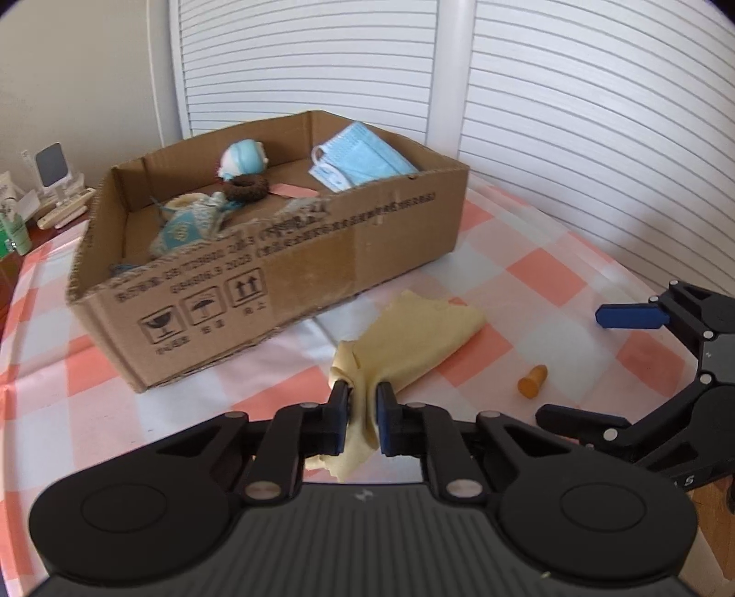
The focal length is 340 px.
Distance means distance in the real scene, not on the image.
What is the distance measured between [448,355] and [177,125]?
3.262ft

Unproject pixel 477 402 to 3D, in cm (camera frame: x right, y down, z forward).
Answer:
(6.2, 5.1, 17.5)

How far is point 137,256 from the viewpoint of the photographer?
9.50 inches

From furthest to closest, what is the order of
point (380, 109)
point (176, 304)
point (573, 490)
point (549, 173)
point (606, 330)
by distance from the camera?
point (380, 109), point (549, 173), point (606, 330), point (176, 304), point (573, 490)

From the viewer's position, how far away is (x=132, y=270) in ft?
0.420

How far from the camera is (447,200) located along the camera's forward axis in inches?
8.62

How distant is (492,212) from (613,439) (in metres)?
0.259

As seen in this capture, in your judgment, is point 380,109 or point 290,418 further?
point 380,109

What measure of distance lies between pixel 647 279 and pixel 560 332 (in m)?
0.322

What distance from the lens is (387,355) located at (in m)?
0.175

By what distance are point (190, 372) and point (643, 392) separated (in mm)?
290

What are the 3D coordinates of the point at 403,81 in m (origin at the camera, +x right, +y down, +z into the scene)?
(0.062, -0.353, 0.445)

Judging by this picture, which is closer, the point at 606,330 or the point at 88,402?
the point at 88,402

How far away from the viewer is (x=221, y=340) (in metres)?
0.181

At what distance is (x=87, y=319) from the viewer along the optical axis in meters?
0.121

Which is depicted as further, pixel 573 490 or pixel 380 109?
pixel 380 109

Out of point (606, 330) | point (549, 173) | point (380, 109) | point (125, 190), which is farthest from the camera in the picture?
point (380, 109)

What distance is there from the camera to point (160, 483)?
0.178ft

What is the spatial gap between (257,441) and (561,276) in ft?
0.861

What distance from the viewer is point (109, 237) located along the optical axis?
211 mm

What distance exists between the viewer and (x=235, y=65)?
57.5 centimetres

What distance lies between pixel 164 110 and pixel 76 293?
0.917m

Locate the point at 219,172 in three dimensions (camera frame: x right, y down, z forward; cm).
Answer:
(-15.6, -14.8, 32.9)
